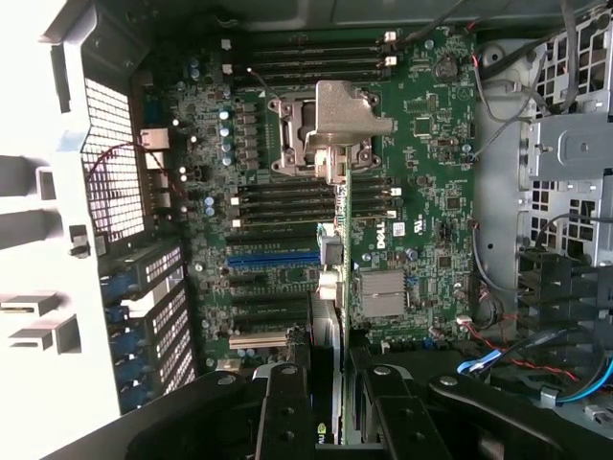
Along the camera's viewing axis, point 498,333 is 39 centimetres out.
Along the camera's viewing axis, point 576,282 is 30 centimetres out.
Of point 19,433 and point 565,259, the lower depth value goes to point 565,259.
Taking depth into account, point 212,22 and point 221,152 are 11 centimetres apart.
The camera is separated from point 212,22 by 31 centimetres.
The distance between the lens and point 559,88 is 33 centimetres.
